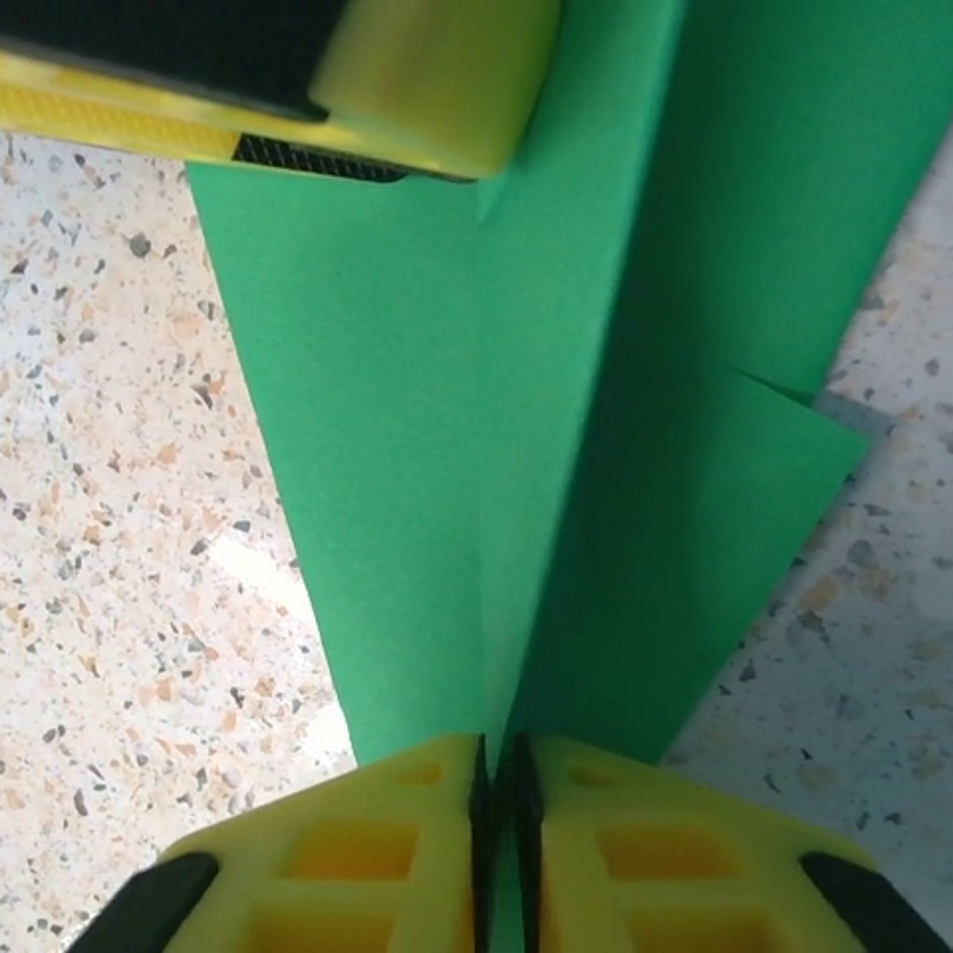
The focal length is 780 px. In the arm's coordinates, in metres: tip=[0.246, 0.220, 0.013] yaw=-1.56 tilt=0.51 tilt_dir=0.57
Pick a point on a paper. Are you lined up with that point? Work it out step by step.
Paper: pixel (411, 437)
Going straight down, the gripper lands at: (520, 751)
Offset right in the image ≈ -0.015 m
Offset up in the image ≈ 0.040 m
Image right, in the arm's axes = (cos(yaw), sin(yaw)) = (cos(-1.56), sin(-1.56)) = (0.011, -1.000)
Image up, in the arm's axes = (-sin(yaw), cos(yaw)) = (1.000, 0.011)
Move = offset right · image right + offset up · image up = -0.015 · (0.011, -1.000) + 0.040 · (1.000, 0.011) = (0.040, 0.015) m
Target = tip + move = (0.246, 0.220) + (0.040, 0.015) = (0.286, 0.235) m
Distance to move = √(0.040² + 0.015²) = 0.043 m
Lined up (within 0.02 m)? 0.043 ≥ 0.02, so no
